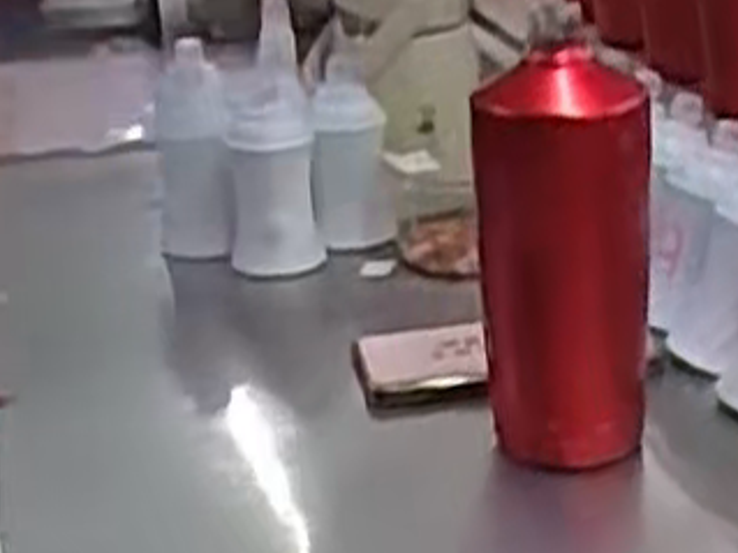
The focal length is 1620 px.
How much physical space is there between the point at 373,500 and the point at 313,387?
101 millimetres

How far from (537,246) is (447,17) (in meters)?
0.493

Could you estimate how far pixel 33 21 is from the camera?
1950 mm

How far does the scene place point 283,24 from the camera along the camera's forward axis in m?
1.331

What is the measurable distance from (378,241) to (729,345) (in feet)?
1.160

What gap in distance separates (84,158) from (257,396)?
0.290 m

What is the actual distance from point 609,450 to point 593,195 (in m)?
0.131

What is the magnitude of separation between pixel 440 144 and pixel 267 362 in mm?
193

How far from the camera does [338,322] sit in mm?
1108

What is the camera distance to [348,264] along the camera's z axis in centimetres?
109.1

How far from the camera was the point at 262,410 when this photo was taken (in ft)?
3.882

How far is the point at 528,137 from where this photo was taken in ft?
2.468

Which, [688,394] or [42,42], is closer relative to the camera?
[688,394]

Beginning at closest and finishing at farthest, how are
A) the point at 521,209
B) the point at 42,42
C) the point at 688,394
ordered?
1. the point at 521,209
2. the point at 688,394
3. the point at 42,42

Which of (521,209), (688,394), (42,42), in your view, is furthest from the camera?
(42,42)

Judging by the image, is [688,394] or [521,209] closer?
[521,209]

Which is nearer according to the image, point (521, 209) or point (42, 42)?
point (521, 209)

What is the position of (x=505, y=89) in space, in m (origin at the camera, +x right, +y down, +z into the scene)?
(0.064, -0.087, 0.761)

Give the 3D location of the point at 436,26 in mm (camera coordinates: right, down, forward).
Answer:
(51, -185, 1219)

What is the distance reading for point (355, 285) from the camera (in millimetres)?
1098

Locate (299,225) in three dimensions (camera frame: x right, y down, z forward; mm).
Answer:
(-45, -33, 1096)

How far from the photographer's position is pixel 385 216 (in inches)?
45.64

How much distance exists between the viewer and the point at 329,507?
3.670ft
